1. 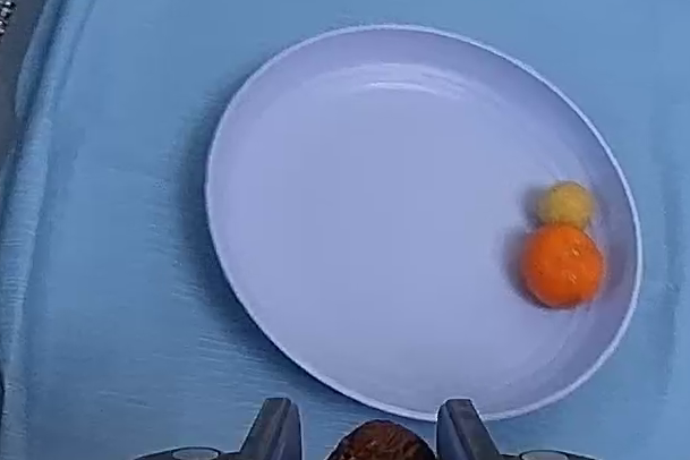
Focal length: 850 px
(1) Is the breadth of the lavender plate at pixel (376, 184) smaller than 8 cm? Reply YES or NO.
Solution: NO
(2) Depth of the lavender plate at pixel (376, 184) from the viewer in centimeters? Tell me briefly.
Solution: Approximately 38.6 cm.
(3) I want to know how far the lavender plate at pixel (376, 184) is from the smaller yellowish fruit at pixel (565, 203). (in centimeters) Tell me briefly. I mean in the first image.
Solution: Close to 8.8 cm.
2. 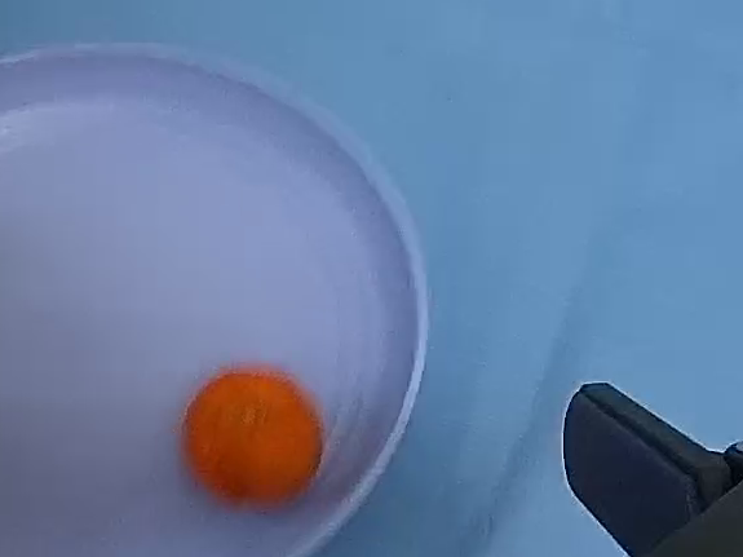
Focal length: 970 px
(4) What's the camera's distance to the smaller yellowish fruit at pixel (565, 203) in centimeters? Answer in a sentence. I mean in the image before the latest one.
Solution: Its depth is about 38.5 cm.
